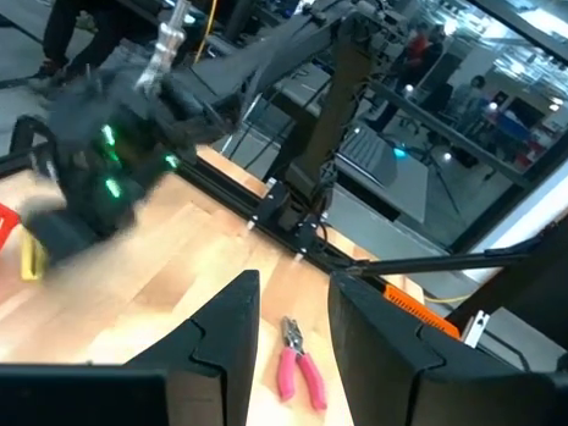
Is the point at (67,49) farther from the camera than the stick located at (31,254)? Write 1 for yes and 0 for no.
1
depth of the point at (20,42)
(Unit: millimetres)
roughly 2722 millimetres
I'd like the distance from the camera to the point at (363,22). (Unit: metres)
roughly 0.479 metres
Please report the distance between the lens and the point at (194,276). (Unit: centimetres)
roughly 56.6 centimetres
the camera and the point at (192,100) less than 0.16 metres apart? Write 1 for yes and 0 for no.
0
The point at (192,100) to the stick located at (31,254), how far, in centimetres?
roughly 25.2 centimetres
